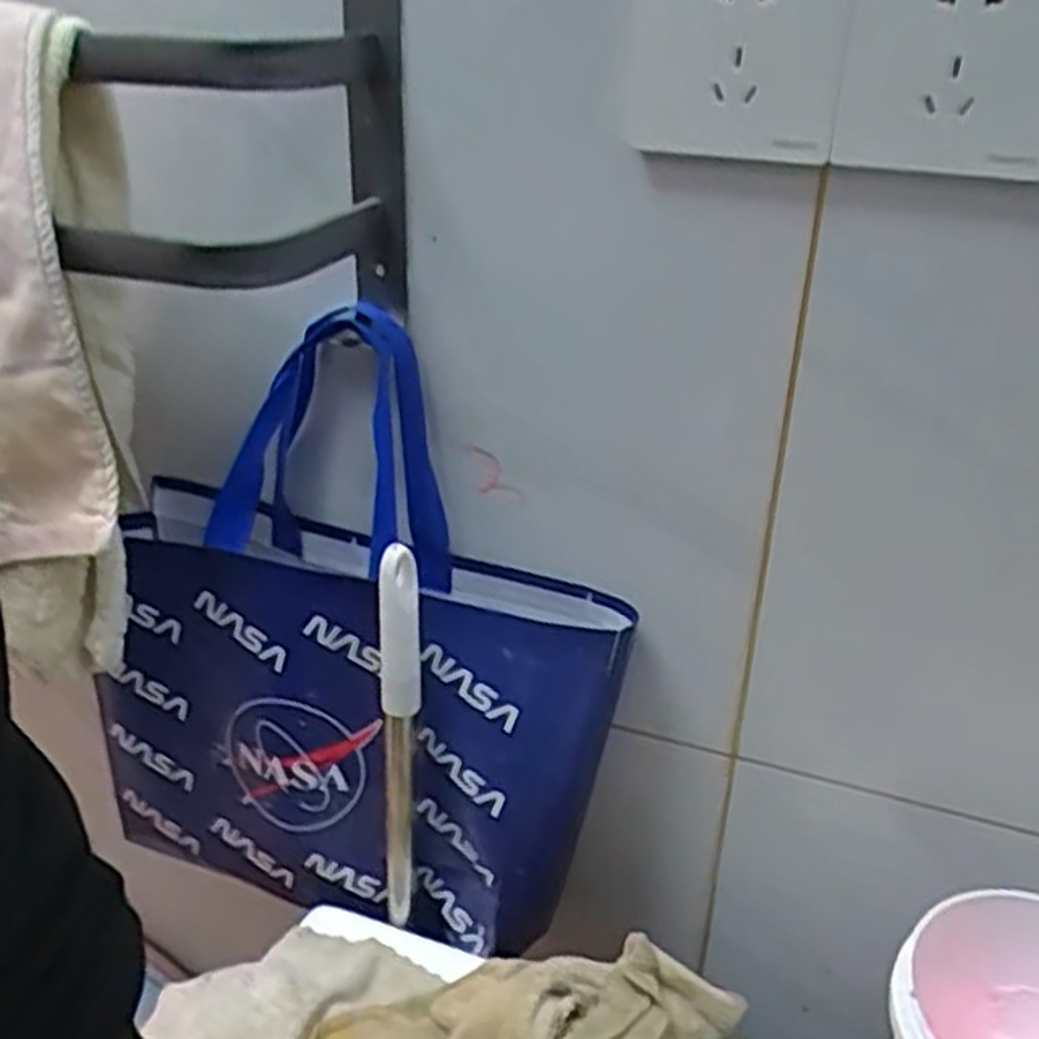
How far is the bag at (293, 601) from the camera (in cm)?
60.3
